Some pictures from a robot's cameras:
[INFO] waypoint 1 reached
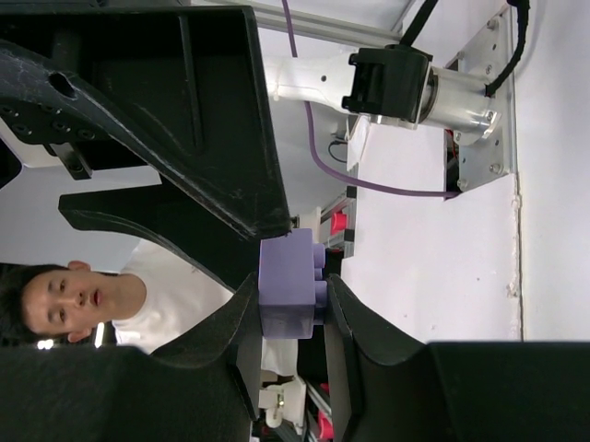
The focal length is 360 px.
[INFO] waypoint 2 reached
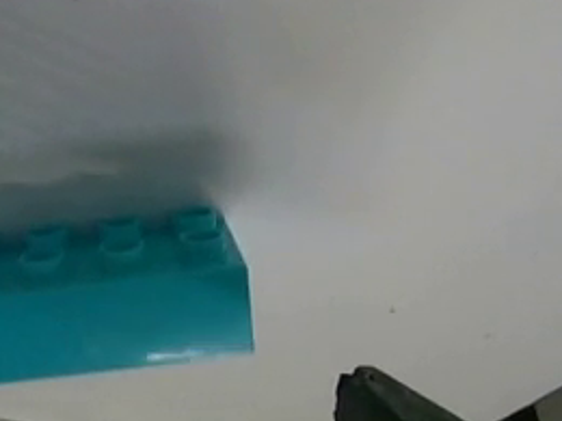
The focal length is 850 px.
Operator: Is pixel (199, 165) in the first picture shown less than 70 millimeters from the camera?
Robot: no
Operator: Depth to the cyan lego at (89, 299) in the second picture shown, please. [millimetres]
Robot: roughly 158 millimeters
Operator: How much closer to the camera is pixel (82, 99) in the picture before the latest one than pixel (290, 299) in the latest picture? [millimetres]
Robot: 111 millimeters
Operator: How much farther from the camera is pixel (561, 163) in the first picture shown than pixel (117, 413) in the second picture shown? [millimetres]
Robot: 68 millimeters
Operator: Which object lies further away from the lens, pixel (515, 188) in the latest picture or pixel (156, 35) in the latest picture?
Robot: pixel (515, 188) in the latest picture
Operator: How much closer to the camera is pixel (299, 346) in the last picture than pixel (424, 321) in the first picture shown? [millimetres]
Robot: 272 millimeters
